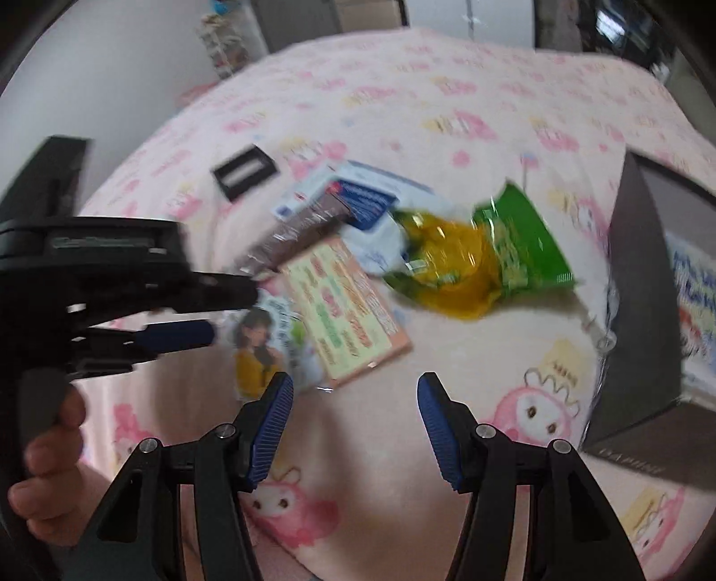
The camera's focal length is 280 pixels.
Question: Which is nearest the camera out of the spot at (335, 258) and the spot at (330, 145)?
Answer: the spot at (335, 258)

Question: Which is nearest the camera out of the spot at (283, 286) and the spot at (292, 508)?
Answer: the spot at (292, 508)

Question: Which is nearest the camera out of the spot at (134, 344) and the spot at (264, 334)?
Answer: the spot at (134, 344)

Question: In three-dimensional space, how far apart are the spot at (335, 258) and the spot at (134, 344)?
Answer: 6.0 in

